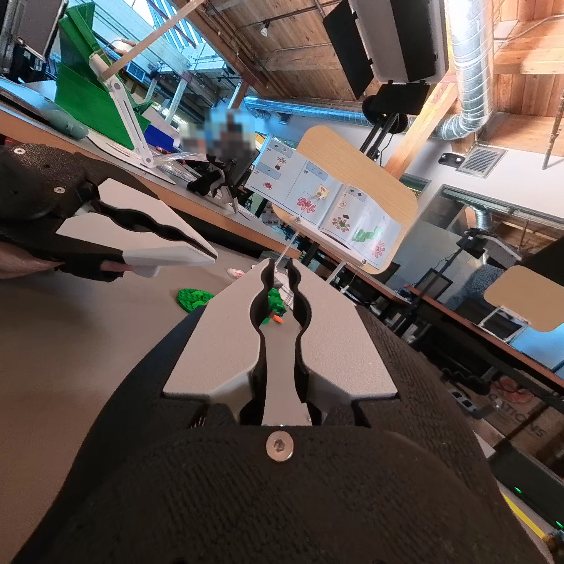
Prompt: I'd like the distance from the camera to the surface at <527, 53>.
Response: Approx. 2130 mm

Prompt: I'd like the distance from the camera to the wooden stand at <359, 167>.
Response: Approx. 559 mm

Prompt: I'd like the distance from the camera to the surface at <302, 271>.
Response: Approx. 118 mm

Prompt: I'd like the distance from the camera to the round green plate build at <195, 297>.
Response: Approx. 322 mm

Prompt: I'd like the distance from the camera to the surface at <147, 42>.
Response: Approx. 389 mm

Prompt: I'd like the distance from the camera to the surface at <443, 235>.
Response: Approx. 3566 mm

